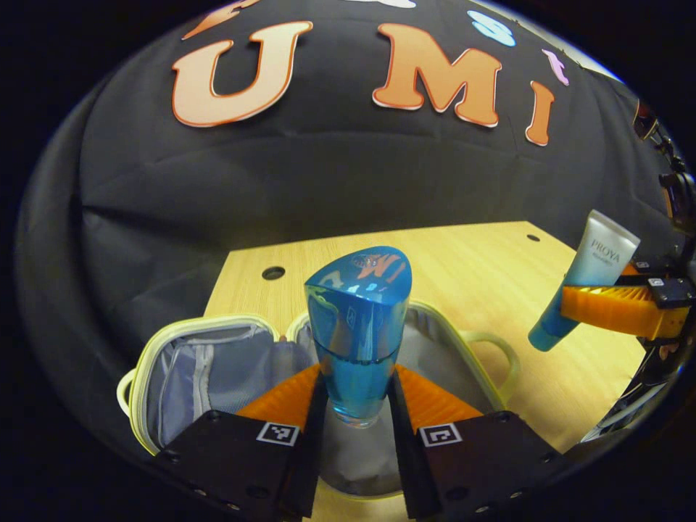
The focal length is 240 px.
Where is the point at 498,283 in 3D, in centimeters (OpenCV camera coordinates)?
(38.1, 6.2, 49.9)

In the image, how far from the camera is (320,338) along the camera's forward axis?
0.09 meters

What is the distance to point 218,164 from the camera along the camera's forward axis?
457mm

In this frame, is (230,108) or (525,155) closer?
(230,108)

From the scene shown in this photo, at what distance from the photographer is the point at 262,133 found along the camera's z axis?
0.43 meters

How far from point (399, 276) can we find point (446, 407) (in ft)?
0.24

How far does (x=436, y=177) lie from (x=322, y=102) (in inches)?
15.42

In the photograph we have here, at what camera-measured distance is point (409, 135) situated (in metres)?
0.50

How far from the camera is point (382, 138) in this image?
1.614 feet

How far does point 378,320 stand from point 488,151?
0.76 meters

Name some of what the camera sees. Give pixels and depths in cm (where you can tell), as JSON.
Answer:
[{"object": "rounded blue cap", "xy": [358, 326], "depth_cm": 7.7}, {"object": "small pale-green-rimmed suitcase", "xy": [201, 363]}]

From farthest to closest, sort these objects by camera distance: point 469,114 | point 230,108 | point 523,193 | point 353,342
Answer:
point 523,193 > point 469,114 > point 230,108 > point 353,342

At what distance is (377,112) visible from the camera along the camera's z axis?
442mm

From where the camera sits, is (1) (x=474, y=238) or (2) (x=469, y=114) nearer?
(2) (x=469, y=114)

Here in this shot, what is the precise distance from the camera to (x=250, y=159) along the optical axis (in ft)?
1.54

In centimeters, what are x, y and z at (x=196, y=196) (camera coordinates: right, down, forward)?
(-39.9, -19.3, 49.2)

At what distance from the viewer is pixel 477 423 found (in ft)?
0.18

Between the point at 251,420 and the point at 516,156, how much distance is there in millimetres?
924
